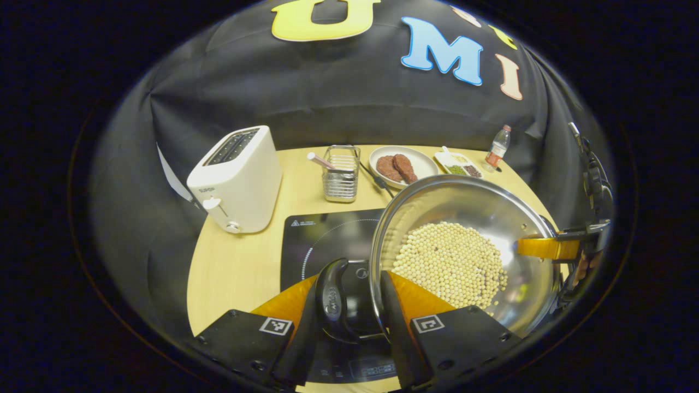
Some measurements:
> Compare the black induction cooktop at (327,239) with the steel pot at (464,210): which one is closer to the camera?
the steel pot
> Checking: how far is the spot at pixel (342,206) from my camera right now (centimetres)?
40.4 centimetres
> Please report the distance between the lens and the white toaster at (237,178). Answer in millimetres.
243 millimetres
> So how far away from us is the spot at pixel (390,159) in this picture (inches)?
20.2 inches
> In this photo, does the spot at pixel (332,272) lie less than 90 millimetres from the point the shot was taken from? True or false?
false
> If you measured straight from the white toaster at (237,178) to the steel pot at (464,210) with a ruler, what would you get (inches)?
14.2 inches
